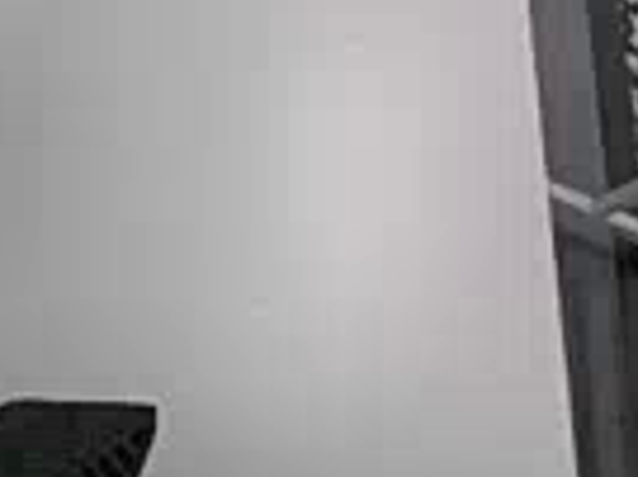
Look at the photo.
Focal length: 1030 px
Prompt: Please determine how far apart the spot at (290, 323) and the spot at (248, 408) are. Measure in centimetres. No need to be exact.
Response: 4 centimetres

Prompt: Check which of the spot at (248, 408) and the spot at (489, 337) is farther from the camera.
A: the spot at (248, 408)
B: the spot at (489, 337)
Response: B

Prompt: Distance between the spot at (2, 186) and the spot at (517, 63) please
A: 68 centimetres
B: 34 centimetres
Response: B

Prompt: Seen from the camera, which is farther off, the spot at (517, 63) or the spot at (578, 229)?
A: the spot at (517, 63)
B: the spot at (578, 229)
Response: B

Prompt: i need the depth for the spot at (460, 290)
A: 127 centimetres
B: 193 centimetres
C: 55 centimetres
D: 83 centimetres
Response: C

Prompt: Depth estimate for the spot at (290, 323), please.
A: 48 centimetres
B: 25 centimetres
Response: A

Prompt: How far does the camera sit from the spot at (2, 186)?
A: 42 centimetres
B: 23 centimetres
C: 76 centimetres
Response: A

